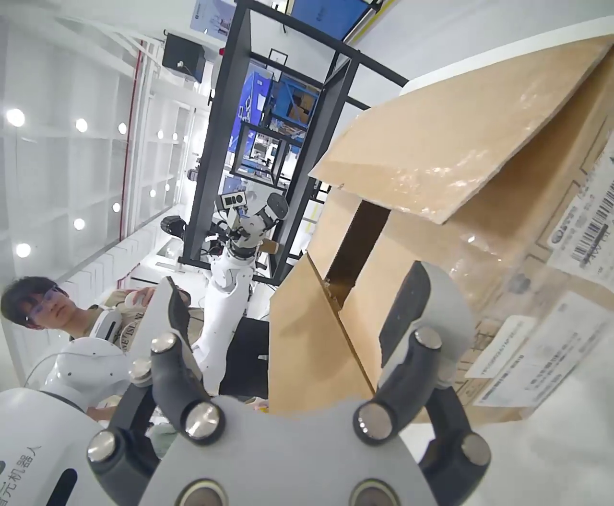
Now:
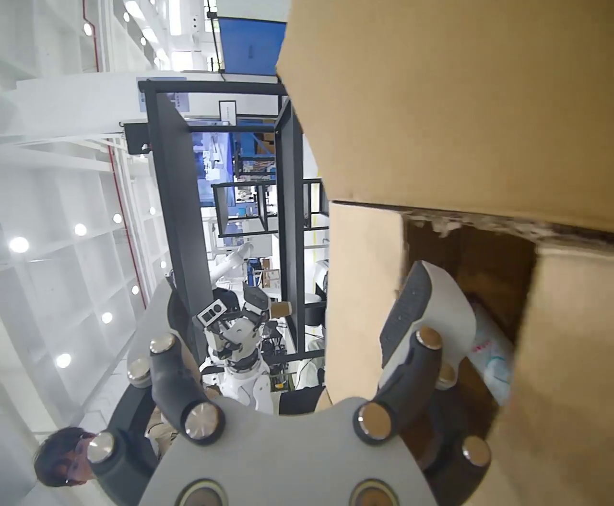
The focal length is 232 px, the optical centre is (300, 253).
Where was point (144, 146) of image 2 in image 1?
[180, 63]
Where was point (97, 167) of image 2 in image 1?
[120, 69]
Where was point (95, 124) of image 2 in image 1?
[141, 24]
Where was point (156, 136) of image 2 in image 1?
[231, 46]
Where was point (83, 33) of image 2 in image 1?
out of view
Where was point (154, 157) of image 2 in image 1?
[223, 62]
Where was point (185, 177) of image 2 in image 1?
[234, 93]
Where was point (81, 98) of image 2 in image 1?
out of view
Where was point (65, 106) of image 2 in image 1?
out of view
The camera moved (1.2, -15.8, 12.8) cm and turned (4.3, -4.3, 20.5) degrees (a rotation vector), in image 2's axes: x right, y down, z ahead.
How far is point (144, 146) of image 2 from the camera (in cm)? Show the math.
Same point in image 1: (180, 63)
Lens distortion: too large to triangulate
Estimated depth ≈ 311.9 cm
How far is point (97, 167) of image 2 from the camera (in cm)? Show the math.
Same point in image 1: (120, 69)
Lens distortion: too large to triangulate
Estimated depth ≈ 395.1 cm
